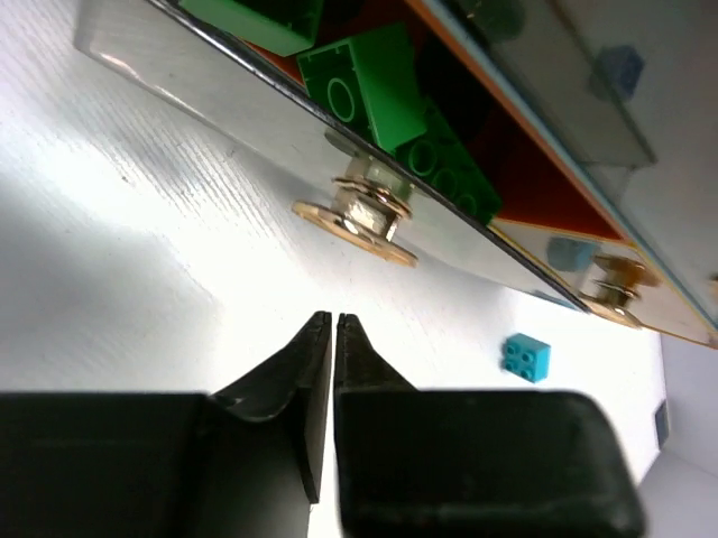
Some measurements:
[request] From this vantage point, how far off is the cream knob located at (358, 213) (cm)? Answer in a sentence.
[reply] The distance between the lens and the cream knob located at (358, 213) is 12.4 centimeters.
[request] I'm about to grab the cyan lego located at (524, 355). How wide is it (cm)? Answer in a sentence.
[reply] From the image, the width of the cyan lego located at (524, 355) is estimated at 4.0 centimeters.
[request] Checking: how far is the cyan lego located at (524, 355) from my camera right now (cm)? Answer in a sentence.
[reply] Looking through the camera, the cyan lego located at (524, 355) is about 38.0 centimeters away.
